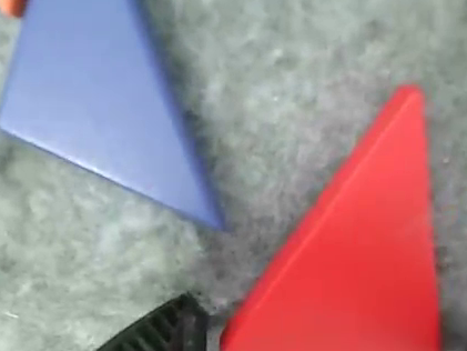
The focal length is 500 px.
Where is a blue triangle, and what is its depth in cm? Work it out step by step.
Pixel: (101, 93)
Opposite edges: (19, 138), (166, 80)
Size in pixels = sqrt((166 - 19)^2 + (138 - 80)^2) = 158 px
True size ≈ 3.0 cm
Depth = focal length * true size / size in pixels = 500 * 3.0 / 158 = 9.5 cm
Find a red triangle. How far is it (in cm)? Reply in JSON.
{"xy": [367, 282], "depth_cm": 10.5}
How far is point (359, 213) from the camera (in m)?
0.099
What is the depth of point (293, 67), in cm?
9.8
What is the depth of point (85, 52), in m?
0.089
